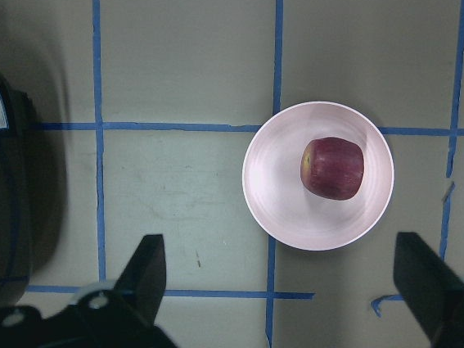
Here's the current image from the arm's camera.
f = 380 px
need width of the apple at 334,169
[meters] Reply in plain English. The apple at 334,169 measures 0.078 m across.
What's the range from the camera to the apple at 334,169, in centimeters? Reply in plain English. Seen from the camera, the apple at 334,169 lies at a depth of 43.7 cm.
